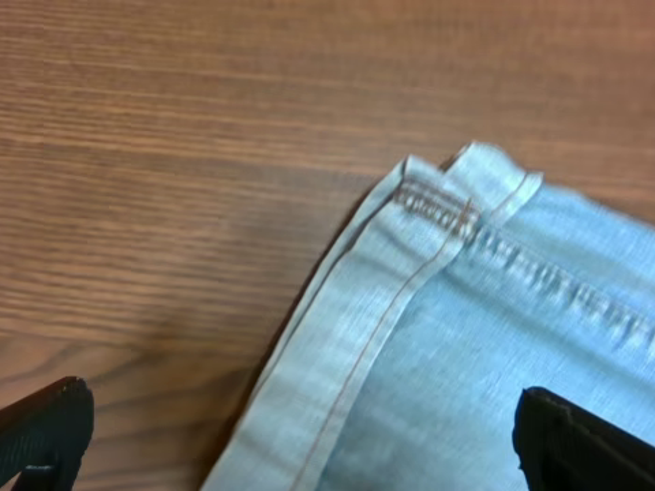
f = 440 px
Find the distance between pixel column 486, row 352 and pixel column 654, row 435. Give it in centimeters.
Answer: about 8.0cm
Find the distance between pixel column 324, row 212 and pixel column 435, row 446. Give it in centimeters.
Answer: about 11.4cm
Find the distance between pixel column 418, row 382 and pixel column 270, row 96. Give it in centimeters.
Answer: about 15.0cm
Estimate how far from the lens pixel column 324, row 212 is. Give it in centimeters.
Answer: about 20.6cm
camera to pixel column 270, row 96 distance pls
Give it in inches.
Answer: about 8.4in
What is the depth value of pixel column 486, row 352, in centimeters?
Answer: about 19.9cm
